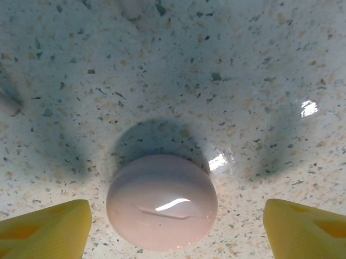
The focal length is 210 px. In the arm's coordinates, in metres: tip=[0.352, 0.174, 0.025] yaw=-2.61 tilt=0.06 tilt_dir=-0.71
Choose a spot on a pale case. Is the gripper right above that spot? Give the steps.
Pale case: at (163, 202)
Going straight down, the gripper lands at: (176, 210)
Gap right in the picture ≈ -0.005 m
Gap up in the picture ≈ 0.009 m
Picture right, in the arm's axes = (cos(yaw), sin(yaw)) = (cos(-2.61), sin(-2.61)) = (-0.862, -0.507)
Picture up, in the arm's axes = (-sin(yaw), cos(yaw)) = (0.507, -0.862)
Move = gap right · picture right + gap up · picture up = -0.005 · (-0.862, -0.507) + 0.009 · (0.507, -0.862) = (0.009, -0.005) m
Target = tip + move = (0.352, 0.174) + (0.009, -0.005) = (0.361, 0.169) m
Distance to move = √(0.009² + (-0.005)²) = 0.010 m
Lined up (within 0.02 m)? 0.010 < 0.02, so yes
